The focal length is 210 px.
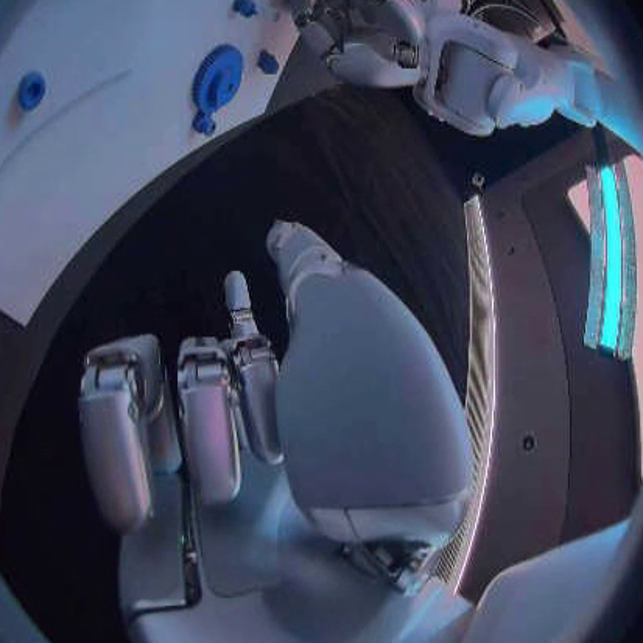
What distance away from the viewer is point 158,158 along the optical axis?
140 millimetres

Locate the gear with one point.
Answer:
(217, 75)

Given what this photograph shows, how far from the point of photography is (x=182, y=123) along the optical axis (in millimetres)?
141

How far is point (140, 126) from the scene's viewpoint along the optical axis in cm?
9.8

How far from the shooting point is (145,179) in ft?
0.469

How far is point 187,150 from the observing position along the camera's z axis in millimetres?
176

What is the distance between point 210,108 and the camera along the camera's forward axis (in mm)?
148

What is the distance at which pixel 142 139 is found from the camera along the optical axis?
108 mm
